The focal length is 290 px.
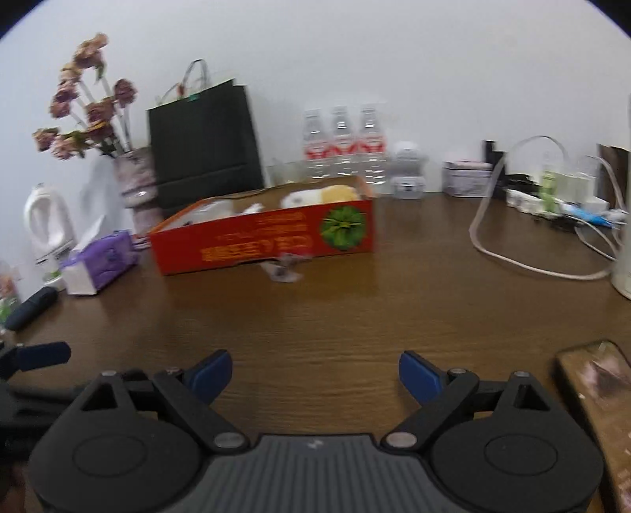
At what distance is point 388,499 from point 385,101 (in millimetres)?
728

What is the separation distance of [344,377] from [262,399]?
5.8 cm

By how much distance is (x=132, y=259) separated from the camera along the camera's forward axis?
1.576 ft

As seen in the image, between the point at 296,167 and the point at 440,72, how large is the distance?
43.7cm

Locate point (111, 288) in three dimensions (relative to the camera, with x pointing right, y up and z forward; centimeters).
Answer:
(-34.5, -0.8, 40.6)

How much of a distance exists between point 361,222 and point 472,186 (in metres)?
0.405

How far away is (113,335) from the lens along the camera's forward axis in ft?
0.911

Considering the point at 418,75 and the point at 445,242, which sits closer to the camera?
the point at 445,242

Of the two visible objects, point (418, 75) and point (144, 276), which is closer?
point (144, 276)

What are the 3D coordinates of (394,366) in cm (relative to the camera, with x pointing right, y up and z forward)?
(5.4, -5.7, 19.5)

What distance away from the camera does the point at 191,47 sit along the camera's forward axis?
1.733 feet

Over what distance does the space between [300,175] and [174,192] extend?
0.304m

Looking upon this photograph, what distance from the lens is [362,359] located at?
0.677ft

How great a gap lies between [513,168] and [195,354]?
0.814 meters

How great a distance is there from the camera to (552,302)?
0.218m

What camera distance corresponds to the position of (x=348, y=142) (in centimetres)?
59.2

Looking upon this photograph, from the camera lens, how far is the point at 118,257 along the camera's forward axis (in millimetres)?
444

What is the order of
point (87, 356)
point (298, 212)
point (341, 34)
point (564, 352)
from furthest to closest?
point (341, 34) → point (298, 212) → point (87, 356) → point (564, 352)

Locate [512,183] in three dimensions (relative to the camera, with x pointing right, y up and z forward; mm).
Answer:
(450, 232, 538)

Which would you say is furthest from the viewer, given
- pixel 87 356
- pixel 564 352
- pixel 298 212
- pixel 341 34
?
pixel 341 34

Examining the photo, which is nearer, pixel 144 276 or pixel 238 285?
pixel 238 285

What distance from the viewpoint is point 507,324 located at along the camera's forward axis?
20.8 cm

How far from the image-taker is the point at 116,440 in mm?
46
